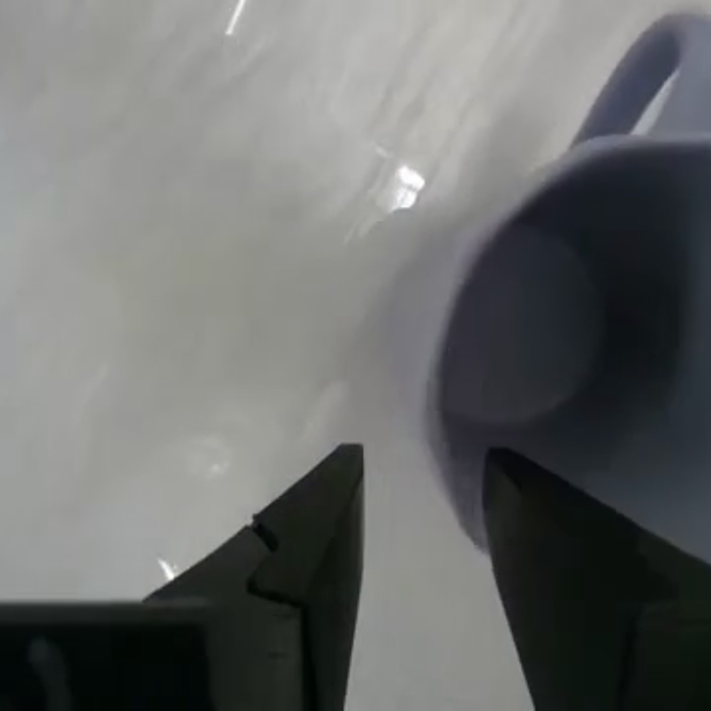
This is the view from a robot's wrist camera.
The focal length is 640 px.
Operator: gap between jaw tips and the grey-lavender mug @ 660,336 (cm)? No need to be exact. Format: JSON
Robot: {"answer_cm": 12}
